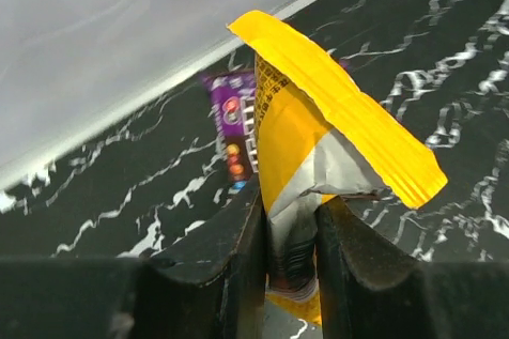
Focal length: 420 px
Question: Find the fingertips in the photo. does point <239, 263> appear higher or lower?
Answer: In the photo, point <239, 263> appears lower than the fingertips.

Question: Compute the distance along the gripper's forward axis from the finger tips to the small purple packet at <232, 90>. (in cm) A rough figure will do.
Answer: 16 centimeters.

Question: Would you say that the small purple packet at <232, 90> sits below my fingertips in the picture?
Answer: No.

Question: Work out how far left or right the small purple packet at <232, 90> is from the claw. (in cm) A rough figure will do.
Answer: Left 5 centimeters.

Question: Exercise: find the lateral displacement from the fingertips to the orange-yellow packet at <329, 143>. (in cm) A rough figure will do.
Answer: Right 1 centimeter.

